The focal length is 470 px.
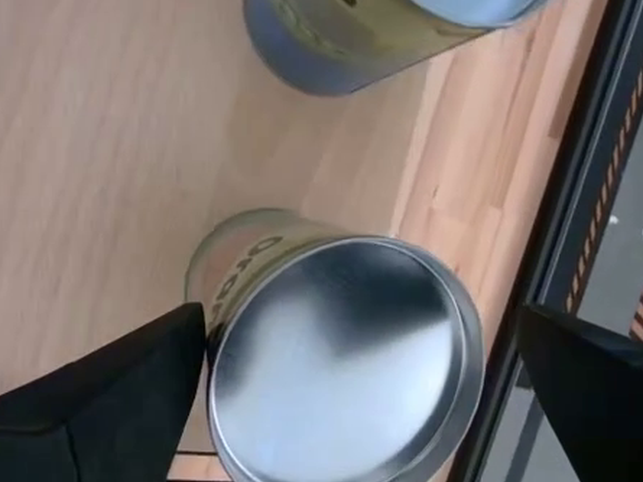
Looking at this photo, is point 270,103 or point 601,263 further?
point 601,263

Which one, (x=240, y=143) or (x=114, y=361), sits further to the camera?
(x=240, y=143)

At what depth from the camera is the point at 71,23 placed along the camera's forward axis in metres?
0.164

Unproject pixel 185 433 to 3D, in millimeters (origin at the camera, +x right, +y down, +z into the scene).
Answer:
(-53, 76, 184)

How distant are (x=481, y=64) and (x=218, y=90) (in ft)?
0.914

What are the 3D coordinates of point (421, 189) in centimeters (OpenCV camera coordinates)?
(8.1, -4.2, 38.1)

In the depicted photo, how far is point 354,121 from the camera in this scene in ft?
0.669

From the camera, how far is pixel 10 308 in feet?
0.548

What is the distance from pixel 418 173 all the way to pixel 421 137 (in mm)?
29

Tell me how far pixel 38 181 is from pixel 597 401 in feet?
0.583

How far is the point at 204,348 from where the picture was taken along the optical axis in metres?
0.104

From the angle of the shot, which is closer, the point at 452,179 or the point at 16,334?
the point at 16,334

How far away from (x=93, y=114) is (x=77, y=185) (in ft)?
0.086

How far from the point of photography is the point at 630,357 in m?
0.076

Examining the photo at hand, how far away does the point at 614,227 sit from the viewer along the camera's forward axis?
156.5cm

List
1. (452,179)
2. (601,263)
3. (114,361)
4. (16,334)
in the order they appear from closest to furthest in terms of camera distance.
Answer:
1. (114,361)
2. (16,334)
3. (452,179)
4. (601,263)

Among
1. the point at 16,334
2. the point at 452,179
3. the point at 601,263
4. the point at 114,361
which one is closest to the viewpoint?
the point at 114,361

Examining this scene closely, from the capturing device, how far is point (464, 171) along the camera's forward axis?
39.2 cm

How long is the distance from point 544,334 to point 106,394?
8.1cm

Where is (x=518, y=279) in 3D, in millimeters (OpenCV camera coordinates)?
(178, 35, 425)

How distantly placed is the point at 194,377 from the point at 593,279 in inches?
68.46

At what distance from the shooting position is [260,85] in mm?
188

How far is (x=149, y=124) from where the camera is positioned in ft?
0.577
